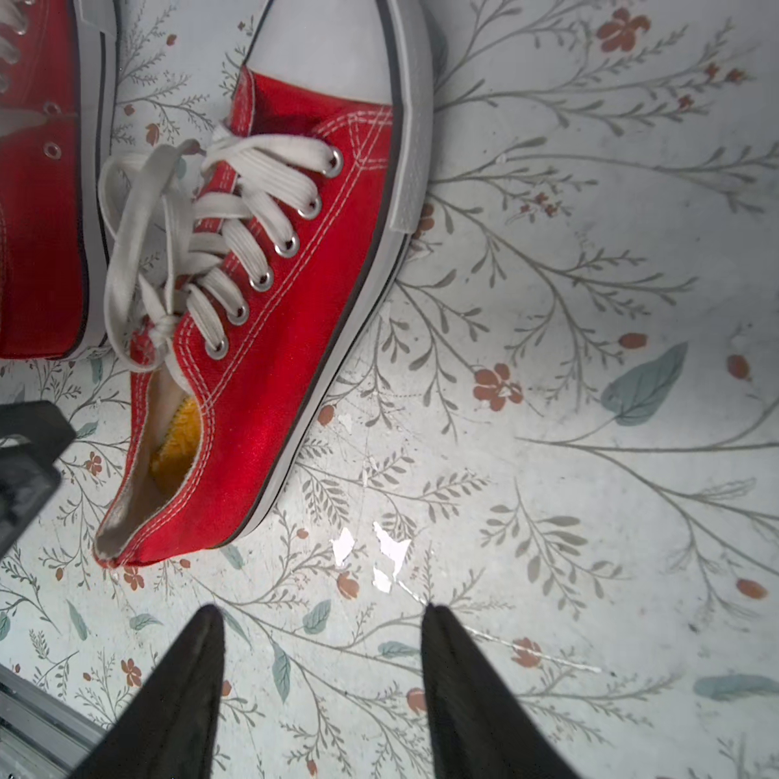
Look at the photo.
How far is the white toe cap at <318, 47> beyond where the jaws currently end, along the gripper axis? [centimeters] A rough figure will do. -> 14 centimeters
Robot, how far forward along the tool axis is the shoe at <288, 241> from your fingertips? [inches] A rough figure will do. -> 4 inches
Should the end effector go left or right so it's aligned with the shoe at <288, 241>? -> left
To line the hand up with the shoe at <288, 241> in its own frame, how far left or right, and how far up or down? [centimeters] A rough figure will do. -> left: 2 centimeters and up: 6 centimeters
